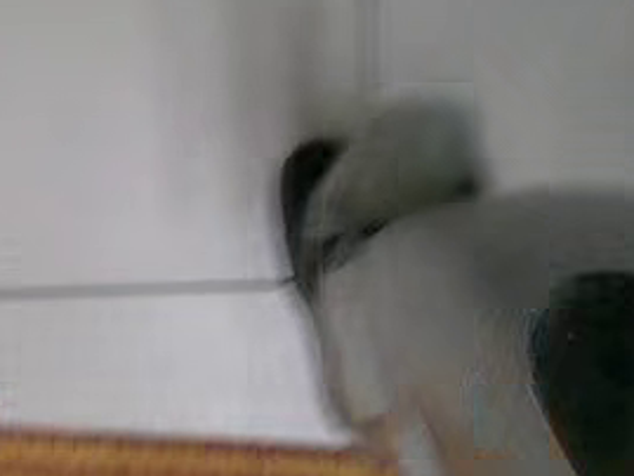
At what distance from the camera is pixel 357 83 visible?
615mm

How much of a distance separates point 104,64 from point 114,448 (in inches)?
10.13

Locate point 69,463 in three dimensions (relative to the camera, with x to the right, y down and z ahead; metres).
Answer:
(-0.169, 0.155, 0.637)

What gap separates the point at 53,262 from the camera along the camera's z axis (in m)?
0.62

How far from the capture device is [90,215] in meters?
0.62

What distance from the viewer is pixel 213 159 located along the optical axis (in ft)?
2.03

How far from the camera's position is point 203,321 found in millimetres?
632

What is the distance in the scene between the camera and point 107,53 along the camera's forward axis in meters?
0.61

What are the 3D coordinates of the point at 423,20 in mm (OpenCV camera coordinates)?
(64, -135, 612)

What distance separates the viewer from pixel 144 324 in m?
0.63

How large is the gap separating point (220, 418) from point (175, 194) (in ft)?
0.50

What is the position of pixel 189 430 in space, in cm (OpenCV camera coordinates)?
(-8.5, 12.8, 63.1)

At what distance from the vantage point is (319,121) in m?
0.61

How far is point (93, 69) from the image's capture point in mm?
609
